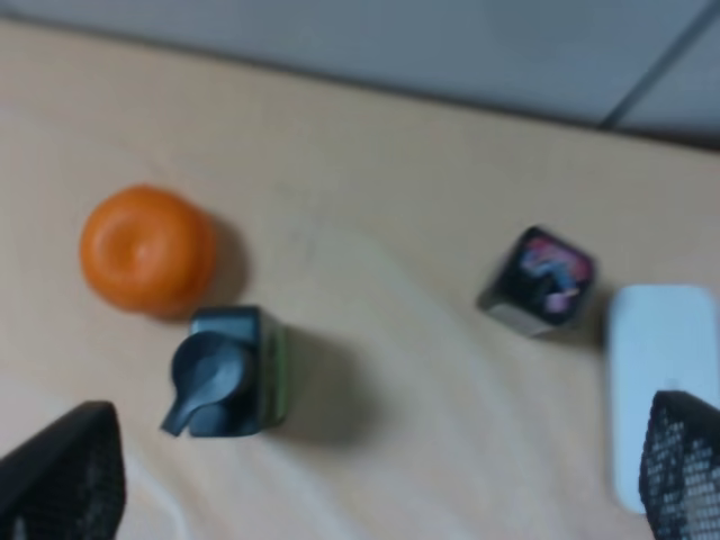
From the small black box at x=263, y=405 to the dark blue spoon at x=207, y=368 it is 4.5cm.
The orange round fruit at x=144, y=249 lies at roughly 38.3cm from the camera.
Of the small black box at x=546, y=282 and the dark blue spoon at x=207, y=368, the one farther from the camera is the small black box.
